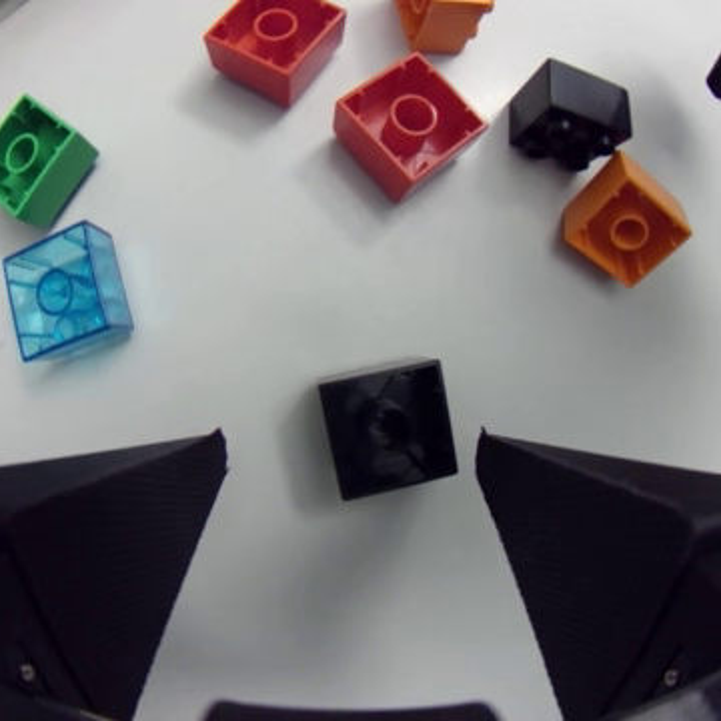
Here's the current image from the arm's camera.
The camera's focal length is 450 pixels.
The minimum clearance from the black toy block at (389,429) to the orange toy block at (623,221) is 2.4 inches.
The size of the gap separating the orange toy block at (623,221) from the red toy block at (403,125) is 1.5 inches.
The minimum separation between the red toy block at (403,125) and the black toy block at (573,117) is 0.5 inches.
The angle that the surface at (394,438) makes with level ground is 5°.
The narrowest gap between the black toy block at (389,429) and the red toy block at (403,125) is 1.8 inches.
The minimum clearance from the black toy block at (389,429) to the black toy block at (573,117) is 2.9 inches.
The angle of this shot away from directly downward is 7°.
